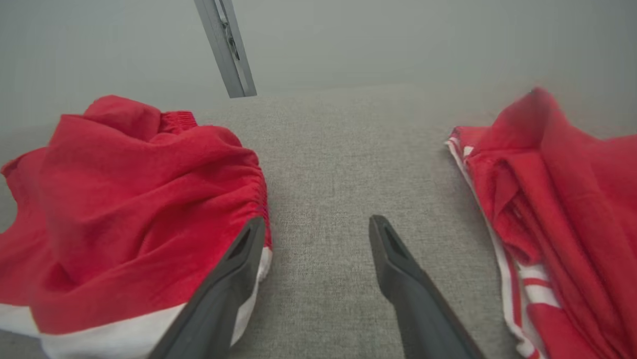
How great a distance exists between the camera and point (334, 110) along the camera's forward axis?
0.30 m

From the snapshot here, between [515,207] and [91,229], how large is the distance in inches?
8.02

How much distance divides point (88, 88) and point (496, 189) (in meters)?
0.91

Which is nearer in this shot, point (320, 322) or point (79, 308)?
point (79, 308)

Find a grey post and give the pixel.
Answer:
[224, 44]

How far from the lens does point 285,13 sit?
0.55 metres

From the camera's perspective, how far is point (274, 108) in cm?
31.9

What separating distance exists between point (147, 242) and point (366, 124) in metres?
0.21

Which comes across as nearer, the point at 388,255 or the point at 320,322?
the point at 388,255

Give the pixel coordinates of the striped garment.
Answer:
(554, 217)

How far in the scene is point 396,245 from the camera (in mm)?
88

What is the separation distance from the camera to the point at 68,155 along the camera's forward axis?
0.385 ft

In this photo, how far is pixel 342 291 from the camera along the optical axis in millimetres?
133

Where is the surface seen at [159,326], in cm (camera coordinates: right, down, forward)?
(-6.1, 5.6, 9.3)

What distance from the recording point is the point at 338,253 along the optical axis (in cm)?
15.0

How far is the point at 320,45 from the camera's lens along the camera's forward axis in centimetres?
58.0

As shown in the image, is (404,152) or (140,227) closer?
(140,227)

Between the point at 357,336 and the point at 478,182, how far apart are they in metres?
0.11

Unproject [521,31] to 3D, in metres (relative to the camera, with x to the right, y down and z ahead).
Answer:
(0.401, -0.292, 0.525)
